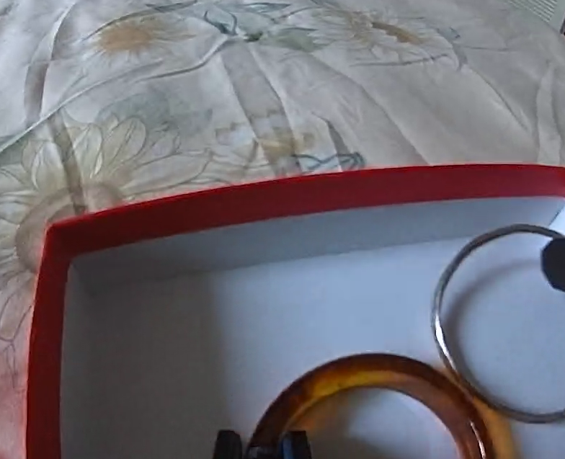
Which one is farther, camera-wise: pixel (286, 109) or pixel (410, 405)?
Pixel (286, 109).
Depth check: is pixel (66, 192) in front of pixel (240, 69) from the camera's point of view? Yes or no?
Yes.
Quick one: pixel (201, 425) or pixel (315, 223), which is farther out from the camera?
Pixel (315, 223).
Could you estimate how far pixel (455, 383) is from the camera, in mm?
Approximately 132 millimetres.
